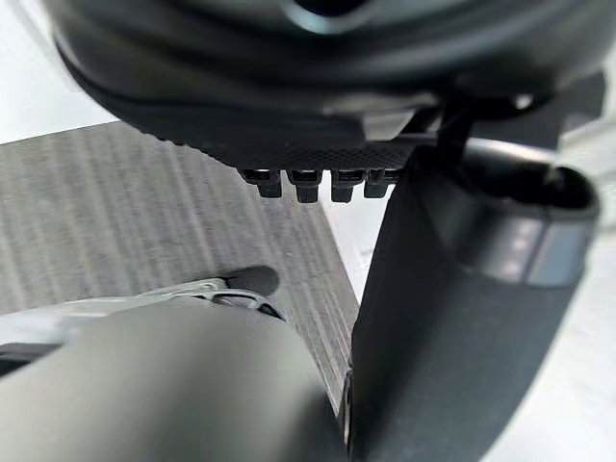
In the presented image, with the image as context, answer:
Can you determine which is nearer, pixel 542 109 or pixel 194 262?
pixel 542 109

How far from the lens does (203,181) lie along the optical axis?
0.61 m

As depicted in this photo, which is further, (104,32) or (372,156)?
(372,156)

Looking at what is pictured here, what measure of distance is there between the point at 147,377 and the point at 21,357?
0.117ft

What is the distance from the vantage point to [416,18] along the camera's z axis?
4.0cm

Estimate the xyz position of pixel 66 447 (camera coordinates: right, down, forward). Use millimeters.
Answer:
(-64, 51, 70)

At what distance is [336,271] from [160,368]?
58.0 cm

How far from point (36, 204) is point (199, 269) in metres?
0.30

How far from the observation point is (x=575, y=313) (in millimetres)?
233

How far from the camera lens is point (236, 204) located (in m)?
0.62

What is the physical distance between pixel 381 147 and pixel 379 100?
1.5 cm

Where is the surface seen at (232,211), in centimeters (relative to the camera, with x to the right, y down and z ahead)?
(-19.0, -7.1, 61.5)

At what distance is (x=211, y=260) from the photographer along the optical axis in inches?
23.28

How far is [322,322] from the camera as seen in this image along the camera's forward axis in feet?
2.10

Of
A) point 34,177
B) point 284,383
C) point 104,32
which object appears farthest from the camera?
point 34,177

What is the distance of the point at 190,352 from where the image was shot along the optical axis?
0.285ft

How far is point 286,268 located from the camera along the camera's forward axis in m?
0.63

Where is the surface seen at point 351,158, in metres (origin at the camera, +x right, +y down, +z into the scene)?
(0.008, -0.022, 0.072)

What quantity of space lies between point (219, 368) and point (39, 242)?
63.8 centimetres

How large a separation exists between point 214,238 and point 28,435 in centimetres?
55.4

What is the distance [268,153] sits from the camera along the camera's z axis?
0.07m

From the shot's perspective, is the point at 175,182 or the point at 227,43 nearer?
the point at 227,43

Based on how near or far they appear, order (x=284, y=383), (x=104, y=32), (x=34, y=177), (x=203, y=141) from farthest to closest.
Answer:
1. (x=34, y=177)
2. (x=284, y=383)
3. (x=203, y=141)
4. (x=104, y=32)
